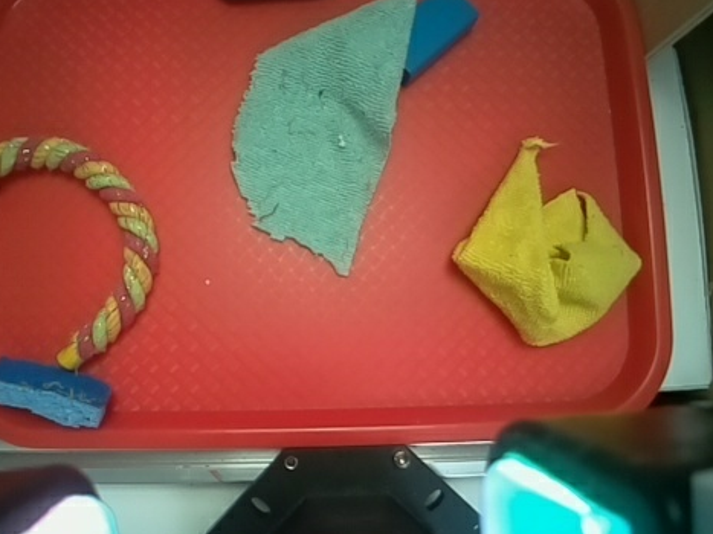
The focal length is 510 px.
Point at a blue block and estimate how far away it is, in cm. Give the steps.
Position in the image: (441, 25)
Edges: (414, 20), (446, 52)
Apparent size = sqrt((446 - 414)^2 + (52 - 20)^2) = 45 px
Real size ≈ 2.7 cm
Depth = focal length * real size / apparent size = 510 * 2.7 / 45 = 30.6 cm
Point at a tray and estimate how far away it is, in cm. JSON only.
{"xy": [226, 328], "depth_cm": 28.0}
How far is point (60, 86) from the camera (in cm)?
28.7
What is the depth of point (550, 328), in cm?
27.3
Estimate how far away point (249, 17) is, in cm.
29.1
